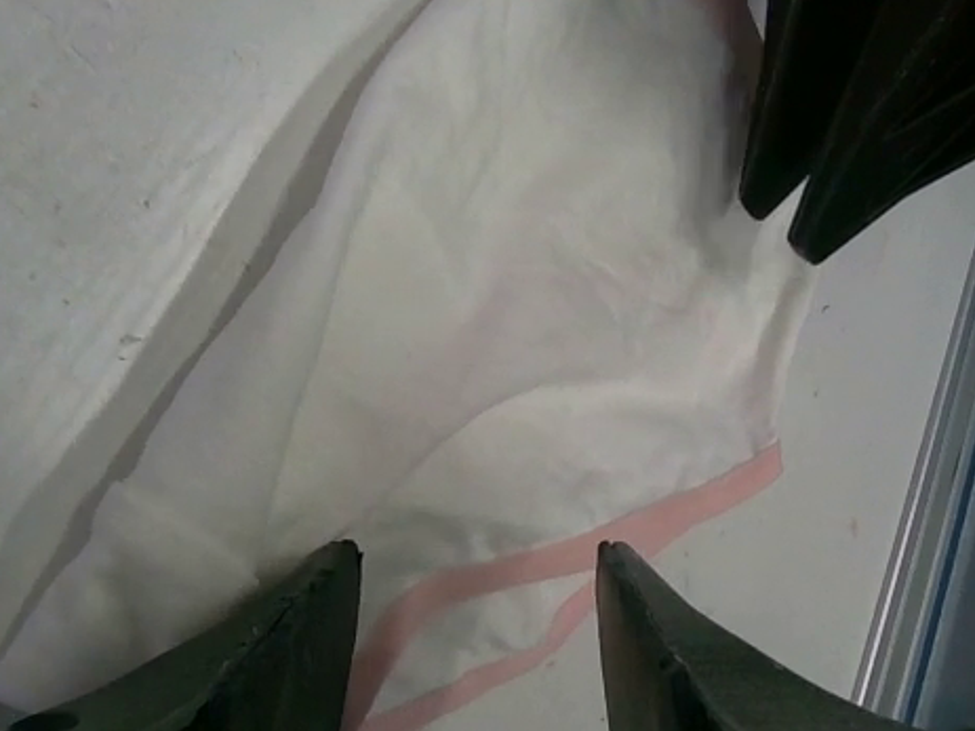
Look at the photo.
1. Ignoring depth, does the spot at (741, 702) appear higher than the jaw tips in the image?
no
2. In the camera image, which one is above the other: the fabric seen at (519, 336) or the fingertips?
the fabric seen at (519, 336)
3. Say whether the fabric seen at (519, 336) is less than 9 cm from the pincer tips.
yes
